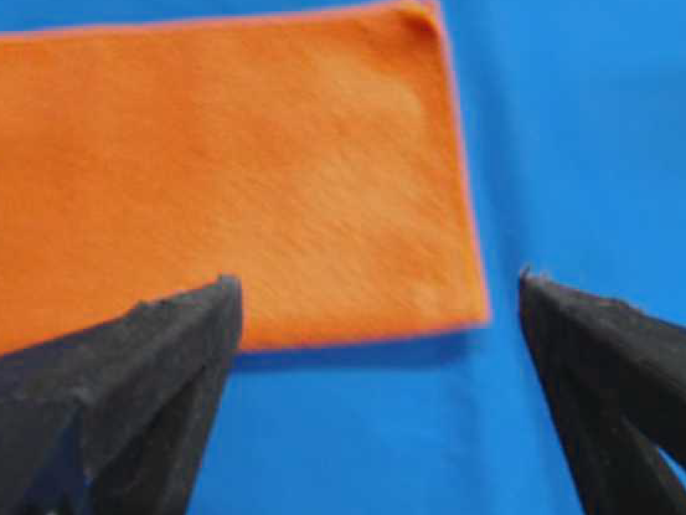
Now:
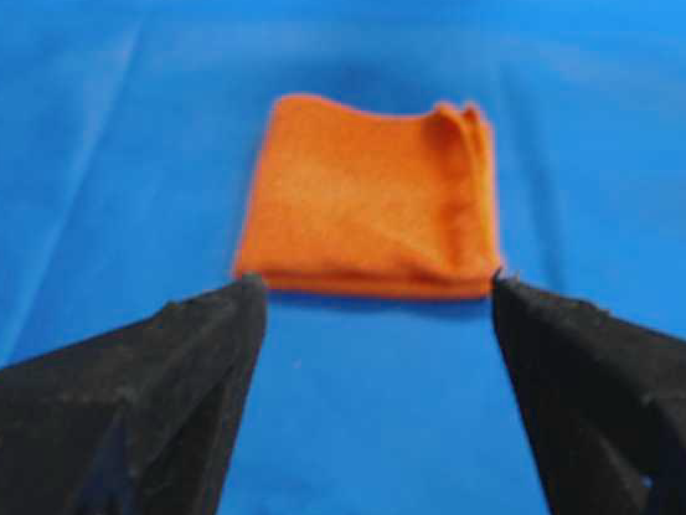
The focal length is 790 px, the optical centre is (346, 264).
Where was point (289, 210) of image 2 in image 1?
[118, 241]
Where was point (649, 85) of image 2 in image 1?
out of view
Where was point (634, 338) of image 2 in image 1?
on the gripper
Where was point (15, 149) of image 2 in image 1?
out of view
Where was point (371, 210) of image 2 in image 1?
[242, 223]
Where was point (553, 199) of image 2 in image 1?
[515, 139]
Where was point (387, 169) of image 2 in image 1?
[262, 136]
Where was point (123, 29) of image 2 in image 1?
out of view
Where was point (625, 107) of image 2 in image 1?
out of view
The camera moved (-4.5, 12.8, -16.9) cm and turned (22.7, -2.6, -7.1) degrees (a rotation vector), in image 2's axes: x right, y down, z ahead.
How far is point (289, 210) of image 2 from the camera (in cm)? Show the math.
Same point in image 1: (118, 241)
Lens distortion: small
Without the rotation = (118, 241) rotated by (-22.7, 2.6, 7.1) degrees = (128, 537)
Parallax in y = 537 - 210 = 327 px
Pixels from centre = 537 - 264 = 273 px
Depth = (focal length * move down - pixels from centre * move ahead) / parallax = (790 * 12.8 - 273 * (-16.9)) / 327 = (10112 - (-4613.7)) / 327 = 14725.7 / 327 = 45.0 cm
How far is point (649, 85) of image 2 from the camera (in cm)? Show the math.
Same point in image 1: out of view, so can't triangulate
Estimated depth ~ 57.4 cm
